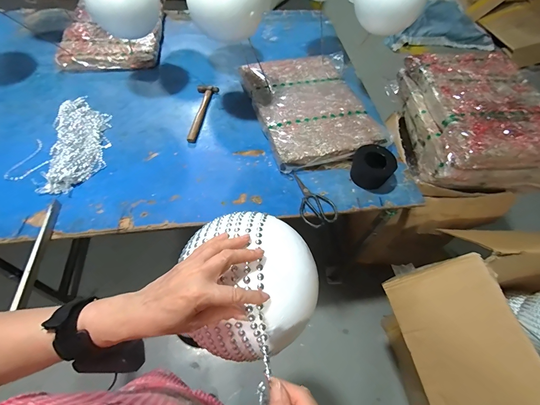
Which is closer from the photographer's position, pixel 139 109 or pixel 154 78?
pixel 139 109

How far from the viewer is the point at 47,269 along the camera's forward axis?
0.680 m

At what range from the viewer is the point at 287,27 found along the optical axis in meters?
1.432

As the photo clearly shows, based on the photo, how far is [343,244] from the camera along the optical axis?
1323 millimetres

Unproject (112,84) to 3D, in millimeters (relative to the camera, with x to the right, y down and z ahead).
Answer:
(-588, -441, 1072)

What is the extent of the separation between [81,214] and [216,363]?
2.732 feet

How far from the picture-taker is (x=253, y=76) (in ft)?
3.474

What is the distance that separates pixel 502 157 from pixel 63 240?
1.183m

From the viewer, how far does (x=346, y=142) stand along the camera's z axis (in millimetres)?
873

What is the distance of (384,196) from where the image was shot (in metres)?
0.827

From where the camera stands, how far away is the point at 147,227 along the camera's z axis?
0.731m

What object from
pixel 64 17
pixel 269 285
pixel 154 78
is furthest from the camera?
pixel 64 17

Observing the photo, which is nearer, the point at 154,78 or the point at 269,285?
the point at 269,285

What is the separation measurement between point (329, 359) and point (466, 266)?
2.596 feet

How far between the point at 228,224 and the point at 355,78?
1.033 meters

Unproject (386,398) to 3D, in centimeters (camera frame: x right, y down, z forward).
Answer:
(46.2, 78.0, 113.7)

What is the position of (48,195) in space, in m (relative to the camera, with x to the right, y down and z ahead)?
(-0.591, -0.019, 0.764)

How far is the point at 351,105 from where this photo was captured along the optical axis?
0.980 m

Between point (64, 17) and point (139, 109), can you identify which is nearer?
point (139, 109)

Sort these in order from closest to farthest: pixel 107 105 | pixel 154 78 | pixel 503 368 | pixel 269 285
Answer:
1. pixel 269 285
2. pixel 503 368
3. pixel 107 105
4. pixel 154 78

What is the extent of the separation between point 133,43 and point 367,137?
97.3 centimetres

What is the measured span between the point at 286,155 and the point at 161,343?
0.988 m

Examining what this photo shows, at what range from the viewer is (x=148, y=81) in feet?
3.573
